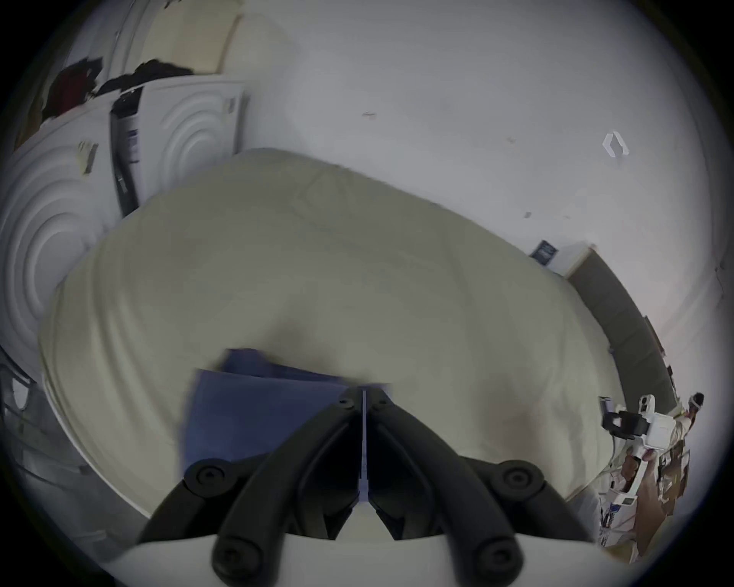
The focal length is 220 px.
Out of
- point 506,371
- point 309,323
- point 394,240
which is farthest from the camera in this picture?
point 394,240

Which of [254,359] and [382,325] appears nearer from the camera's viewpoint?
[254,359]

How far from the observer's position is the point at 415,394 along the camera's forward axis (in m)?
0.300

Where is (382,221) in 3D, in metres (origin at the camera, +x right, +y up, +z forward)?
(0.043, 0.206, 0.592)

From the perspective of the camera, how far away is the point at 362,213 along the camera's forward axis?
0.581m

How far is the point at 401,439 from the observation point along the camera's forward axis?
6.5 cm

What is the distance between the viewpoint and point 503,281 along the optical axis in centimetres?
66.7

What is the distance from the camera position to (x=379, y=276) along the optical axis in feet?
1.430

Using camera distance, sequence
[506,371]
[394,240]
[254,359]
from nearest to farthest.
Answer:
[254,359]
[506,371]
[394,240]

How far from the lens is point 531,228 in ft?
3.334

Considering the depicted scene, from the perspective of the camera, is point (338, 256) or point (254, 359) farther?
point (338, 256)

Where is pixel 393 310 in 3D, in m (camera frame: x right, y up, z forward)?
(0.049, -0.030, 0.391)

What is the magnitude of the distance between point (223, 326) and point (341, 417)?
0.264 meters

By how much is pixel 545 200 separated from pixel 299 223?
50.57 inches

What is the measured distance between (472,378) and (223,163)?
0.915 meters

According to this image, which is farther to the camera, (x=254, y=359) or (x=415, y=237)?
(x=415, y=237)

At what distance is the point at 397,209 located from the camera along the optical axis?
2.267 feet

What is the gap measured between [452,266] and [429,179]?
635 mm

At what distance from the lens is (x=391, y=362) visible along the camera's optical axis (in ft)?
1.061

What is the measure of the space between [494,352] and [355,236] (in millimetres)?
417

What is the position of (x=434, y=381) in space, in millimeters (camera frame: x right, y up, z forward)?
(109, -143, 326)

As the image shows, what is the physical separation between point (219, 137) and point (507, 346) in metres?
1.368

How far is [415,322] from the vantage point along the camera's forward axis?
392 mm
